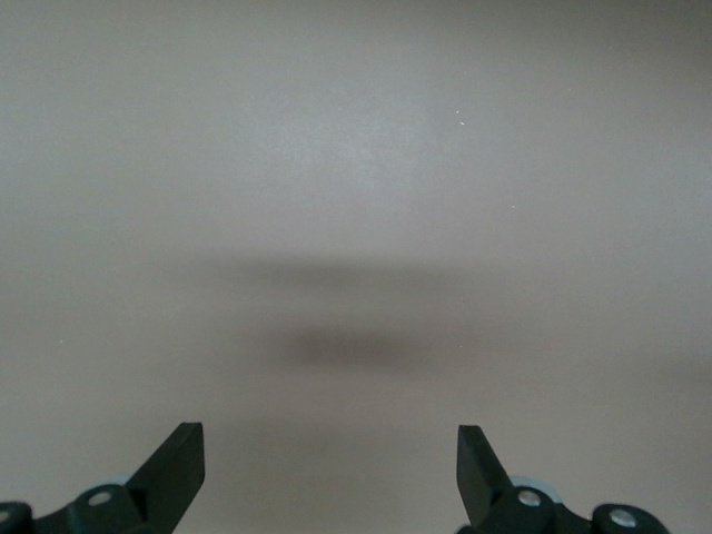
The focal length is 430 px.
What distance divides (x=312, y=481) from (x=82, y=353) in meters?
0.294

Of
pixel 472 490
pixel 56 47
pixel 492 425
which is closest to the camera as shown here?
pixel 472 490

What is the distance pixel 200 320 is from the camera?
1.530ft

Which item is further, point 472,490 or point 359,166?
point 359,166

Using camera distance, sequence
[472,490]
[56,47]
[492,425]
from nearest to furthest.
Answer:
[472,490], [56,47], [492,425]

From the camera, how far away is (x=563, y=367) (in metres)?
0.482

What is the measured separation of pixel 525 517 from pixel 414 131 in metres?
0.402

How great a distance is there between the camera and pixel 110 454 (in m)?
0.490

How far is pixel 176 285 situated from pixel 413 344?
0.264m

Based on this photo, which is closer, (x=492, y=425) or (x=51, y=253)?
(x=51, y=253)

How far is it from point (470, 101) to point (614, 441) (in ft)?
1.360

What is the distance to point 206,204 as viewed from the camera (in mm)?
447

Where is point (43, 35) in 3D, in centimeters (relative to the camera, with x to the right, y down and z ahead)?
(-30.8, -23.3, 42.1)

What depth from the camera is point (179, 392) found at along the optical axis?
47.9 centimetres

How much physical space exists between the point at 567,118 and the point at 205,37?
1.226 ft

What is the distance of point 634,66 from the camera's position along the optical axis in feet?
1.425

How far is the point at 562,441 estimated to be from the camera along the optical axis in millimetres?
494

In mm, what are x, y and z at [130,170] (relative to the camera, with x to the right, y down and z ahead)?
(-235, -105, 441)

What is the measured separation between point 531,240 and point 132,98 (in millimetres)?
435

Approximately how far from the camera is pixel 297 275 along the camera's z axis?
0.461 meters

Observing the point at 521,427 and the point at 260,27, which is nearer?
the point at 260,27

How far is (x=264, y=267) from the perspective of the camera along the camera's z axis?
0.459m

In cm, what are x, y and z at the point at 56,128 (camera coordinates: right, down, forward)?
(-30.7, -14.6, 43.4)
